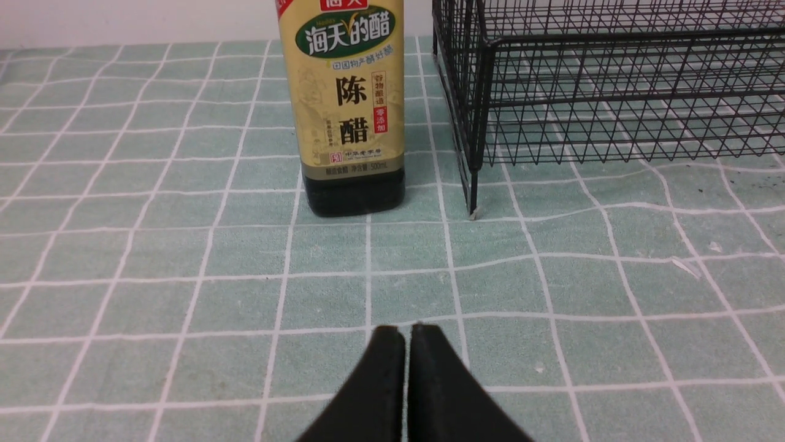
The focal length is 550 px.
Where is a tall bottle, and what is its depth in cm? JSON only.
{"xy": [341, 34], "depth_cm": 28.7}
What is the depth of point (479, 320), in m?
0.30
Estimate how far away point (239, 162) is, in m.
0.40
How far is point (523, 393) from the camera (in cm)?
26.4
